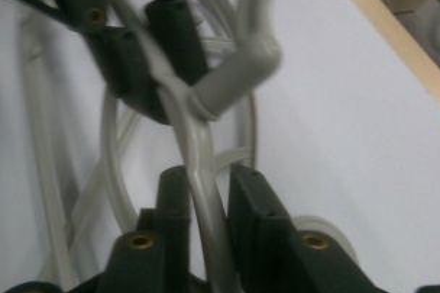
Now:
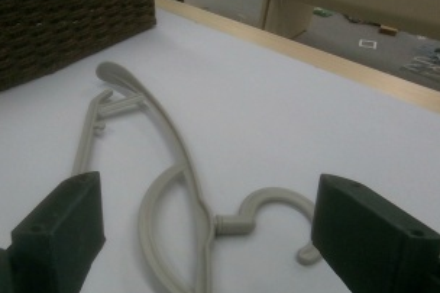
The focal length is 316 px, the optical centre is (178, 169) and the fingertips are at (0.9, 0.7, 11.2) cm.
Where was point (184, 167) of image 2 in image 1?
[246, 156]
